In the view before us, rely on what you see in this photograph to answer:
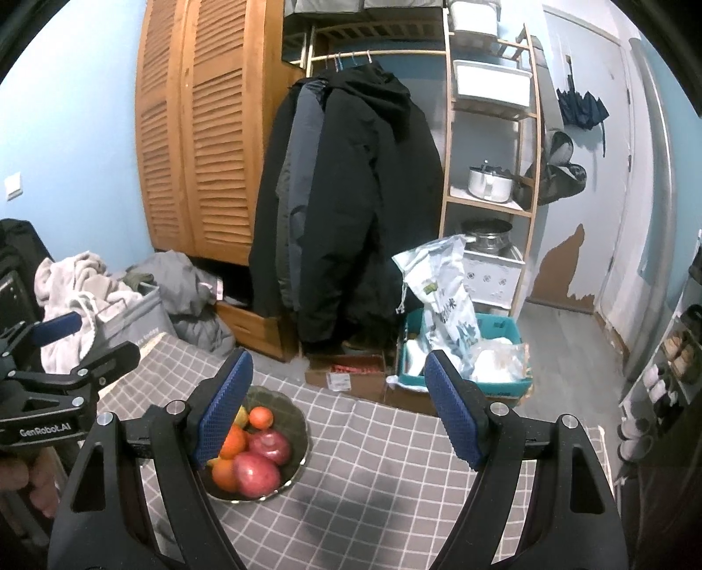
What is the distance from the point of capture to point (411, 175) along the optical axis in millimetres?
730

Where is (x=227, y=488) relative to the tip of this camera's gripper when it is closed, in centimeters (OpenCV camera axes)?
(-17.4, 28.0, 17.3)

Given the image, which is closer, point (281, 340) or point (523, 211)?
point (523, 211)

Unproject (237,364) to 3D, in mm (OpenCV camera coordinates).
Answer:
(-40, 31, 97)

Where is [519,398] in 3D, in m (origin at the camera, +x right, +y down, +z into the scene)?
(0.462, 0.294, 0.537)

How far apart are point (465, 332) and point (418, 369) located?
0.16 metres

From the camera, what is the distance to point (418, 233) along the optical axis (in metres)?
0.69

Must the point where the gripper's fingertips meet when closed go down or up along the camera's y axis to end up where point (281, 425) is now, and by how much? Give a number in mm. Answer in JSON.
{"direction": "down", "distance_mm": 233}

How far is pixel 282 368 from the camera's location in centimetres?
105.6

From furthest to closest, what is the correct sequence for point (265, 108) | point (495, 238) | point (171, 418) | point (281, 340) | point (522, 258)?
point (281, 340) > point (495, 238) > point (522, 258) > point (265, 108) > point (171, 418)

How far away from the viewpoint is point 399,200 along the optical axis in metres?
0.64

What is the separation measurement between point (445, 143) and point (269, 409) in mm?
826

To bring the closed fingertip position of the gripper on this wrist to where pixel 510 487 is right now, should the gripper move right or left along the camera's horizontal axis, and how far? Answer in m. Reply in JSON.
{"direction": "right", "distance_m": 0.040}

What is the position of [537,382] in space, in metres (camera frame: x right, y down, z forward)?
(0.882, 0.442, 0.908)

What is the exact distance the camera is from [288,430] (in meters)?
0.45

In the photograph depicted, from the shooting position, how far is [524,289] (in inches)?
40.87

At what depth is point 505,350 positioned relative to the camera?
56.4 centimetres

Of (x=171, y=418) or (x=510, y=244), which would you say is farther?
(x=510, y=244)

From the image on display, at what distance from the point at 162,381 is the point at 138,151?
1.04 m

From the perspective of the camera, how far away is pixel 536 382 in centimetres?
91.2

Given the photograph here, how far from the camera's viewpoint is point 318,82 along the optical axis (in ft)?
1.99

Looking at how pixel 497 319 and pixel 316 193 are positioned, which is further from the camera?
pixel 497 319

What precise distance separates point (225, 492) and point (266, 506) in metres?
0.07

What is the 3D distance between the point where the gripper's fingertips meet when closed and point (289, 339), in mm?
967

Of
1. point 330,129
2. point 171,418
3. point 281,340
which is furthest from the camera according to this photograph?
point 281,340

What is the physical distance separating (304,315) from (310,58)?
34.90 inches

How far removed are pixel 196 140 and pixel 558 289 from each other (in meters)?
2.10
